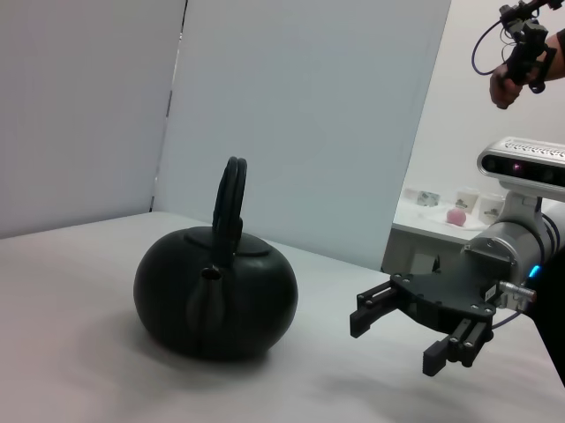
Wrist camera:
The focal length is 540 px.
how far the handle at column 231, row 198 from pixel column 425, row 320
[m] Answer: Approx. 0.170 m
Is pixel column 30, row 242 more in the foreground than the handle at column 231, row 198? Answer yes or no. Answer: No
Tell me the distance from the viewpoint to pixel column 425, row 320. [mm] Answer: Approx. 402 mm
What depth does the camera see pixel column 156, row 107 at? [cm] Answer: Approx. 85.5 cm
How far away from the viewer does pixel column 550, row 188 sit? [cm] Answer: Approx. 44.4 cm
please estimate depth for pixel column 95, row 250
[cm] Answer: Approx. 63.6 cm
